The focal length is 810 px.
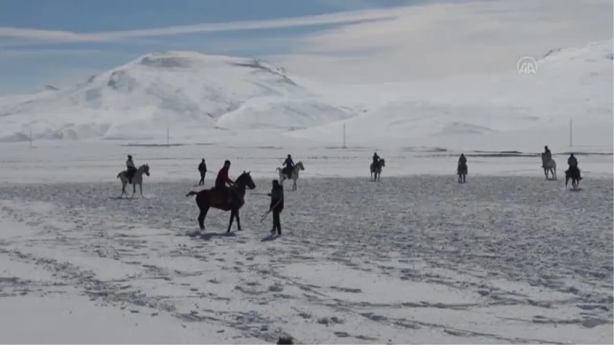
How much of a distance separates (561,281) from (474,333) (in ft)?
10.1

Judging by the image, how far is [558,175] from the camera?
38.8m

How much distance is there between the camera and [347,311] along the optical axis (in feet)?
32.1

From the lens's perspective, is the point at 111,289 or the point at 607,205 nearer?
the point at 111,289

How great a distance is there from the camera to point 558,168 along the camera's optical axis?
4728cm

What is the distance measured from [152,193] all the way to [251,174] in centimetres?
1487

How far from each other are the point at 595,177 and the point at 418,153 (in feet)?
136

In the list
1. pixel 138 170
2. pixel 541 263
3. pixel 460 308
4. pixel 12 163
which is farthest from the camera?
pixel 12 163

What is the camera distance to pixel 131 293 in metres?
10.7

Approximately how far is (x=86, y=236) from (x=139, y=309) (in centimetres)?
699

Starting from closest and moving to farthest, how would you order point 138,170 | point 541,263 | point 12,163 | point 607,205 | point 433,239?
point 541,263 → point 433,239 → point 607,205 → point 138,170 → point 12,163

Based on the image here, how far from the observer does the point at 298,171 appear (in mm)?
29625

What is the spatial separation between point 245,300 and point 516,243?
6.65 m

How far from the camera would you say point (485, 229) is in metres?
17.1

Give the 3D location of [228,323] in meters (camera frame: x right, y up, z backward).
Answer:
(-0.88, -1.70, -9.16)

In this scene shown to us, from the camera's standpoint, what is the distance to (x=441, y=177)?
1512 inches

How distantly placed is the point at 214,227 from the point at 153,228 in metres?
1.31

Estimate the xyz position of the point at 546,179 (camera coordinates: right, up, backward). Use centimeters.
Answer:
(1040, -29, -3541)

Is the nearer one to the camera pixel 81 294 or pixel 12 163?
pixel 81 294

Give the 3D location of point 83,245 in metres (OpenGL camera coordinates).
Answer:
(-4.15, -1.35, -15.09)

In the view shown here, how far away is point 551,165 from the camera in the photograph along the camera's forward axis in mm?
35188

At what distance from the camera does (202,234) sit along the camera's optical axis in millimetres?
16531

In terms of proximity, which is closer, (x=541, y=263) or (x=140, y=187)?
(x=541, y=263)
